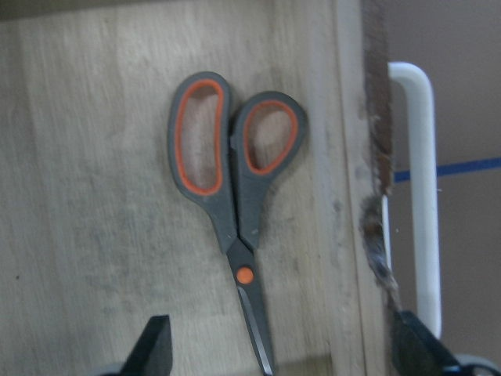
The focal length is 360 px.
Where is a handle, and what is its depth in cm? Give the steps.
Pixel: (214, 199)
Opposite edges: (170, 164), (227, 161)
Size in pixels = √((227 − 170)² + (164 − 161)²) = 57 px
True size ≈ 3.2 cm
Depth = focal length × true size / size in pixels = 360 × 3.2 / 57 = 20.2 cm
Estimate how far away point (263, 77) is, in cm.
21.0
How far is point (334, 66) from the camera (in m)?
0.172
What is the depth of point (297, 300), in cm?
23.1
